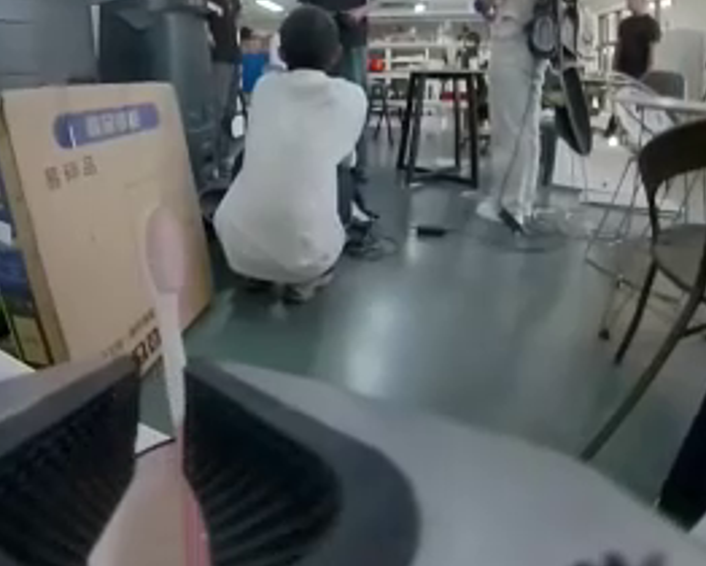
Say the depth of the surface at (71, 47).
The depth of the surface at (71, 47) is 70.6cm.
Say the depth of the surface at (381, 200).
The depth of the surface at (381, 200) is 253.6cm.
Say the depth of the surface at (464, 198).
The depth of the surface at (464, 198) is 266.6cm.
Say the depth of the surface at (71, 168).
The depth of the surface at (71, 168) is 61.1cm.
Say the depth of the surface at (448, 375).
The depth of the surface at (448, 375) is 120.1cm.
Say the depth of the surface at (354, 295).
The depth of the surface at (354, 295) is 149.8cm.
